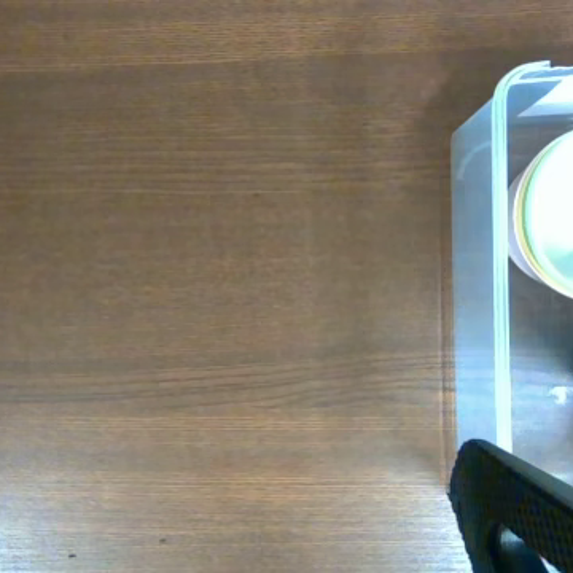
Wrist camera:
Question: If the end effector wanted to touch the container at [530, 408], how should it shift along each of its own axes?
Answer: right 9.7 inches, down 7.3 inches, forward 9.7 inches

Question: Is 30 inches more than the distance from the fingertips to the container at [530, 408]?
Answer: yes

